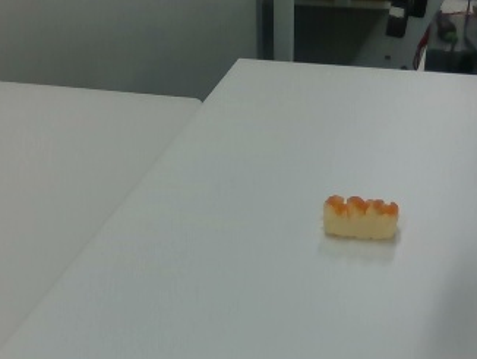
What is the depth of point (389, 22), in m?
1.048
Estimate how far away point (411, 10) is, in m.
1.128
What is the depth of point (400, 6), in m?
1.031
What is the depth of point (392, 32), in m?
1.054
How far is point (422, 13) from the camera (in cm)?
112.4
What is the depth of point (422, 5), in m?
1.119
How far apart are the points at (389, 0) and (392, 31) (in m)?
0.043
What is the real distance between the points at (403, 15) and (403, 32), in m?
0.022
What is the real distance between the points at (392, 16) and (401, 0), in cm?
3.2
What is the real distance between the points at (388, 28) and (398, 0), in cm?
4.3
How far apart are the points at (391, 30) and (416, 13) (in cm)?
10.0
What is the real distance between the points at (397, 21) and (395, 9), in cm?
1.4
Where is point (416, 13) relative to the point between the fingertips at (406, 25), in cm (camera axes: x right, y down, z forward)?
2.0, -2.4, 3.0
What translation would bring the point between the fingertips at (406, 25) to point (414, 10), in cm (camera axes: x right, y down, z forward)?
1.8, -2.7, 2.9
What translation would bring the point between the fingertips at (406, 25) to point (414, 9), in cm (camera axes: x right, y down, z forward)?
1.8, -2.9, 2.8
